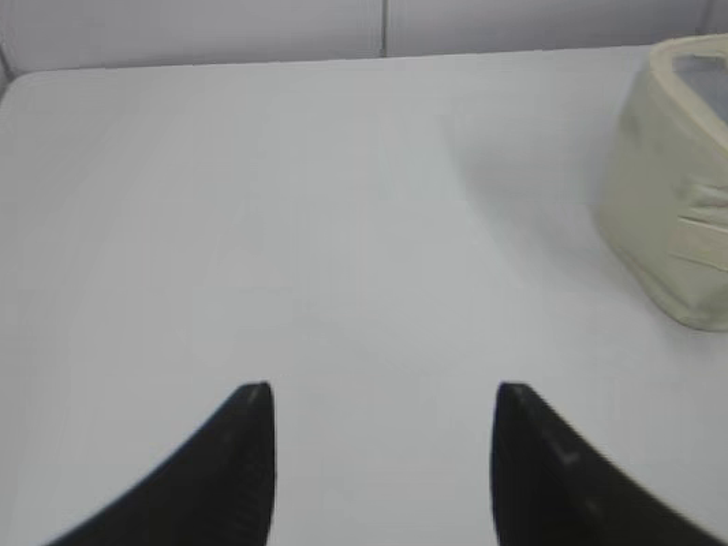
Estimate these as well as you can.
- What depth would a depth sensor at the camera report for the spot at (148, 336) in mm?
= 440
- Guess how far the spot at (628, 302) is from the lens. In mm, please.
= 467
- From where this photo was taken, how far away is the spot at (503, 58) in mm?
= 700
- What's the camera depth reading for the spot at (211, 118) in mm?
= 611
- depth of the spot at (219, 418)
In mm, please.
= 103
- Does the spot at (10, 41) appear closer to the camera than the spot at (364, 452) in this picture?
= no
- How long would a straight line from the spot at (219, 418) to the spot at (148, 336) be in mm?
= 358
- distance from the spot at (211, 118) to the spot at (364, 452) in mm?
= 360
